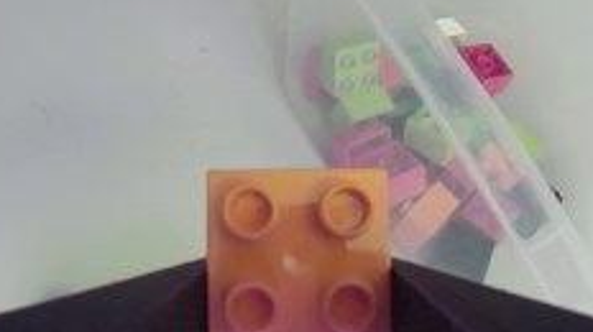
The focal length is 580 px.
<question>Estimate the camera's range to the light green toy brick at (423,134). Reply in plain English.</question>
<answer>The camera is 23.5cm from the light green toy brick at (423,134).</answer>
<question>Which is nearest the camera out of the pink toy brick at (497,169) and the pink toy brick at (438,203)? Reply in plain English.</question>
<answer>The nearer one is the pink toy brick at (497,169).</answer>
